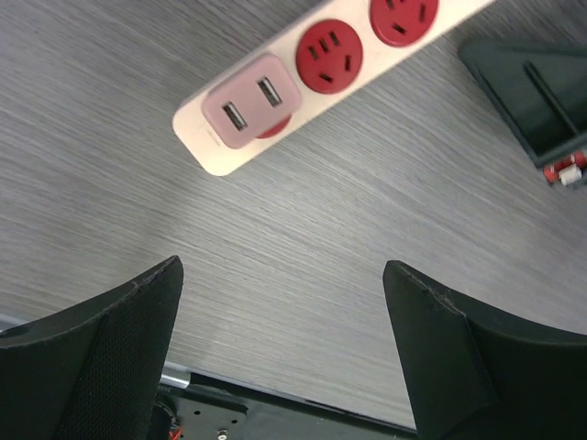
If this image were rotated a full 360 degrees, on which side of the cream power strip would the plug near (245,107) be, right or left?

left

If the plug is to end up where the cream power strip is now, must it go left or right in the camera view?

right

